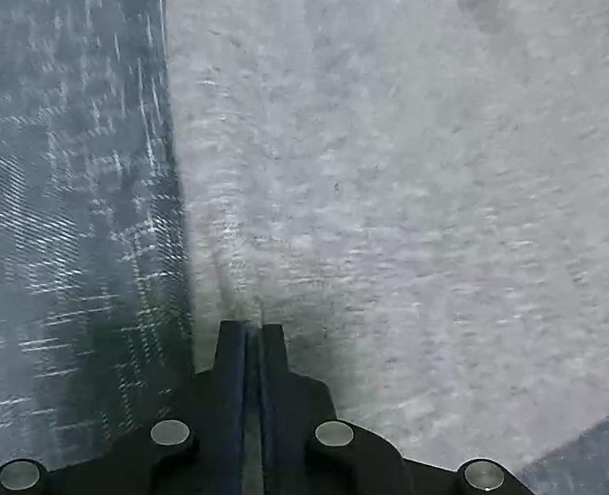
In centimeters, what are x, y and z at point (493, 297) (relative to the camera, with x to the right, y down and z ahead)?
(7.7, 2.1, 18.7)

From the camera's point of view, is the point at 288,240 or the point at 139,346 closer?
the point at 139,346

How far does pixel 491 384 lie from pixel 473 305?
32 millimetres

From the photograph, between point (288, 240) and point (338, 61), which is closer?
point (288, 240)

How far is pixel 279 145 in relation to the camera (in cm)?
17.1

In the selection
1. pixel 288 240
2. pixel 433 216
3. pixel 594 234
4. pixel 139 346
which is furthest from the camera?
pixel 594 234

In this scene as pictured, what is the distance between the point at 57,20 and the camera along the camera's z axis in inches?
6.19

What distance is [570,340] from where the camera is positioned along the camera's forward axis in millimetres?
196

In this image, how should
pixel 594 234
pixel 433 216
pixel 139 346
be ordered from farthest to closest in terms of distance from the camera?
pixel 594 234, pixel 433 216, pixel 139 346

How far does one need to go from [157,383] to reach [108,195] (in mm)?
62

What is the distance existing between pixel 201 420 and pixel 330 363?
0.079 m

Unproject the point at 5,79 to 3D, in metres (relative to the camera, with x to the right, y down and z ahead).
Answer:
(-0.109, -0.061, 0.146)

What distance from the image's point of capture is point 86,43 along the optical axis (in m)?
0.158

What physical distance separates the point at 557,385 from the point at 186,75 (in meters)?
0.199

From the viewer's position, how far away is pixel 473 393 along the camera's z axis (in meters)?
0.173

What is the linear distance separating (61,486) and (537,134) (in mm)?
245

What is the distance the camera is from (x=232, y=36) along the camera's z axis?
0.175m

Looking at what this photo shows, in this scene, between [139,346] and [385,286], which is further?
[385,286]

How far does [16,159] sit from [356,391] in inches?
5.46

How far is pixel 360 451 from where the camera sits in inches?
2.97

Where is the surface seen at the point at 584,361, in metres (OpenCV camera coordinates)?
(0.131, 0.054, 0.196)

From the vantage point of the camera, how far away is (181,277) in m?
0.148

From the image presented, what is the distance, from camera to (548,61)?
0.814 feet
